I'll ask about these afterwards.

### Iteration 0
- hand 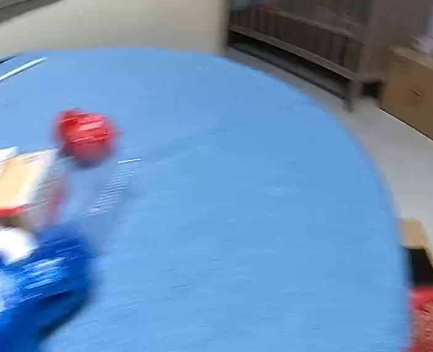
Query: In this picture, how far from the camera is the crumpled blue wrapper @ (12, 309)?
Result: 17.4 cm
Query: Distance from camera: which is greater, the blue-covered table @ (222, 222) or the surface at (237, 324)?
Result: the blue-covered table @ (222, 222)
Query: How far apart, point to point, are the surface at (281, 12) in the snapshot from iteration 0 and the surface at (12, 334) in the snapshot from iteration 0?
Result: 233.4 cm
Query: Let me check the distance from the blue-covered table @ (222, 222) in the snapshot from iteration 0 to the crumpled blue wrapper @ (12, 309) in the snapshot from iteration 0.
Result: 17.4 cm

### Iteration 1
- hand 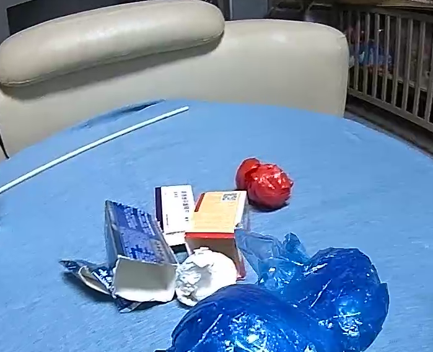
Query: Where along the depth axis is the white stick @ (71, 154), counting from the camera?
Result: 66.6 cm
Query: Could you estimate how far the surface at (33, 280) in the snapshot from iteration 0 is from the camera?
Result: 18.7 cm
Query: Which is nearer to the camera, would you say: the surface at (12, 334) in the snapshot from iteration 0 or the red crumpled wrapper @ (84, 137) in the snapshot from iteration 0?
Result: the surface at (12, 334) in the snapshot from iteration 0

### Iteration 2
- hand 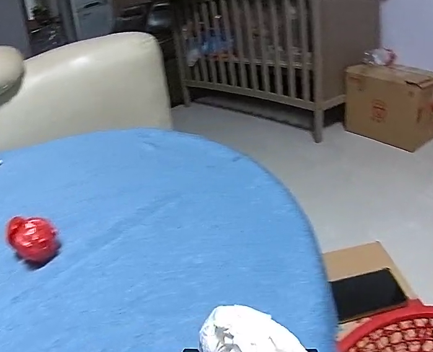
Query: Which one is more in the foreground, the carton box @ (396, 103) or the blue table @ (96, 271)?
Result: the blue table
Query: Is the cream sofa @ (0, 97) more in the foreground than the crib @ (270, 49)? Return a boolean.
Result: true
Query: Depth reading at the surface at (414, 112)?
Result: 173.6 cm
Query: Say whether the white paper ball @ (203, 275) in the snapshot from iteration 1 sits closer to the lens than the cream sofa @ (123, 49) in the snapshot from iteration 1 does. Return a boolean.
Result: true
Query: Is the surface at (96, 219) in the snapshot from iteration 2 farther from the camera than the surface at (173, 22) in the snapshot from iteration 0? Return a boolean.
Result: false
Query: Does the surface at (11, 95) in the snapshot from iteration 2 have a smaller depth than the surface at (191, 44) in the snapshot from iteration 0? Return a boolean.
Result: true
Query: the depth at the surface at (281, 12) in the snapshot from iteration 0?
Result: 217.3 cm
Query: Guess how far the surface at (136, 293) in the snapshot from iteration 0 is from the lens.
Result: 24.3 cm
